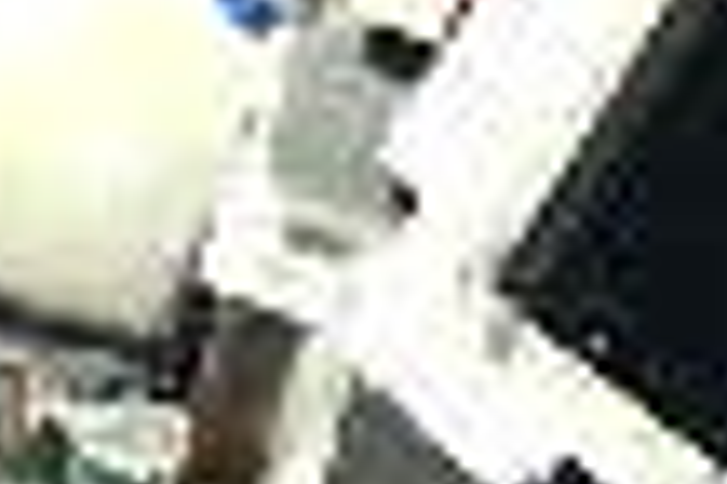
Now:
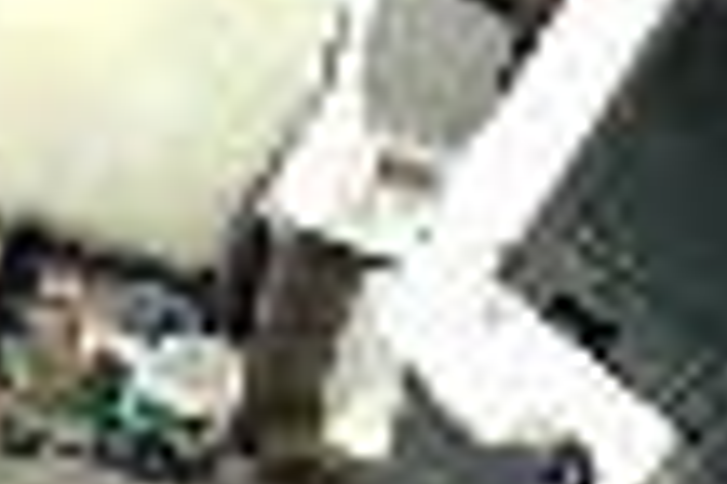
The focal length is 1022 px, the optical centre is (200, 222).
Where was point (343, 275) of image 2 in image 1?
[278, 339]
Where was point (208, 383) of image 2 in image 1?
[153, 448]
